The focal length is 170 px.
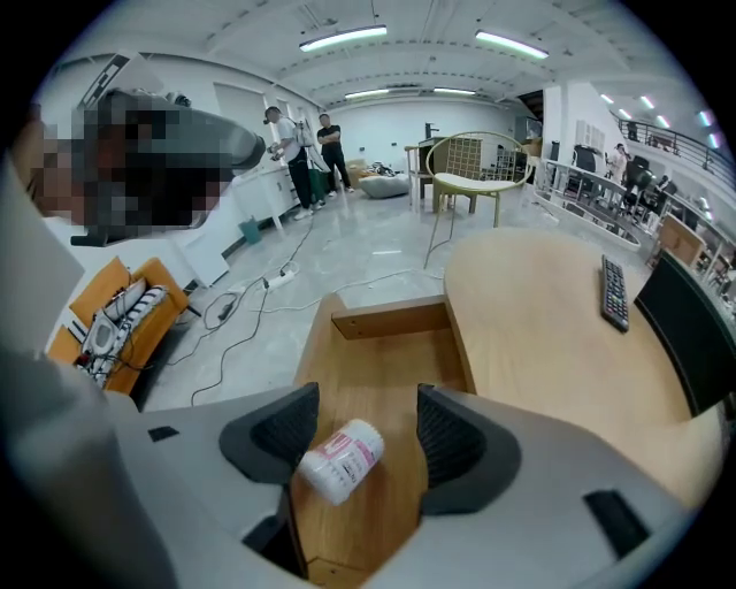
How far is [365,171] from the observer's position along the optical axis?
2.43m

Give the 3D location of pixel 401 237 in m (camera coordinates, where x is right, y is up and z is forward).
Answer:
(0.287, 0.480, 1.330)

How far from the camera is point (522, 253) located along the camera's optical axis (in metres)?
0.21

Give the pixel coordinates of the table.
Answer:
[541,323]

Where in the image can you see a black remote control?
(614,295)

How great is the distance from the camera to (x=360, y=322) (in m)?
0.26

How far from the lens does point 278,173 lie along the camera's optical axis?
1985 mm

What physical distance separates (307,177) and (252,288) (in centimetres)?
185.4

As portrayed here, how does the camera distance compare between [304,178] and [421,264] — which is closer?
[421,264]

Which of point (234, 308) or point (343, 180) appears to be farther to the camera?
point (343, 180)

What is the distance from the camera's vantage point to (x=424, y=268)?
0.98 m

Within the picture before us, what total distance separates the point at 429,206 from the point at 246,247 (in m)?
2.29

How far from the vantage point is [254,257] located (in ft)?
5.14

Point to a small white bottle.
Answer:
(340,460)

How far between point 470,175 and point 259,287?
209.2 cm

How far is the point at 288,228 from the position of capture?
207.0cm

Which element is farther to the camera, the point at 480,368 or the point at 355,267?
the point at 355,267

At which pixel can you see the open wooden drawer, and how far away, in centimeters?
(384,316), 24.2 centimeters

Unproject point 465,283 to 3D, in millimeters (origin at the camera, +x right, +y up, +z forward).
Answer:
(114, 16, 183)

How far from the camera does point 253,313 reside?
3.012ft

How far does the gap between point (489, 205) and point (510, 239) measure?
2338 mm
